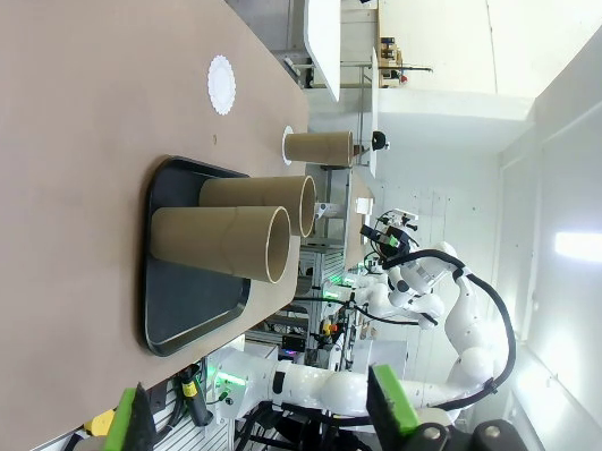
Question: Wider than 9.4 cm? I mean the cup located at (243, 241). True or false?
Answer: false

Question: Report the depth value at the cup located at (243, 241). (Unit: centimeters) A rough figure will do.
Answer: 43 cm

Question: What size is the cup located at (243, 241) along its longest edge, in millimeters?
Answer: 168 mm

